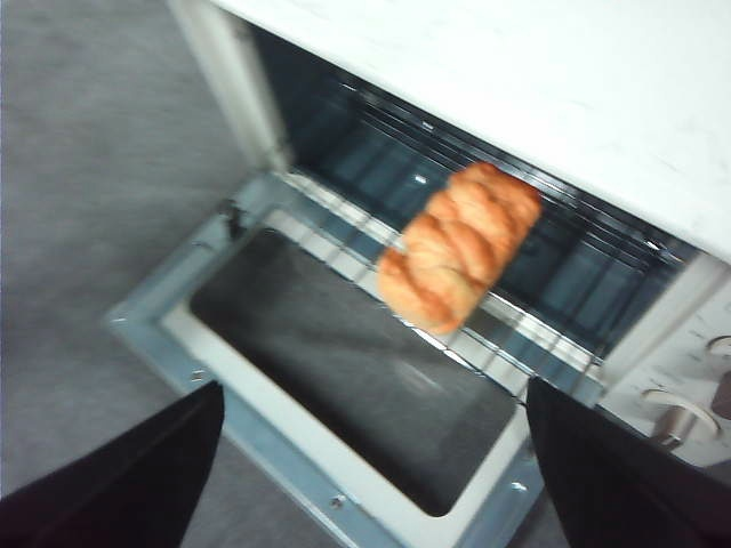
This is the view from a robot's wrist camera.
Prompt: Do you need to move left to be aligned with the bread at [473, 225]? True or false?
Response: false

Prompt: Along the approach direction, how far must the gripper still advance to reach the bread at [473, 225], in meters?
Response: That'd be 0.160 m.

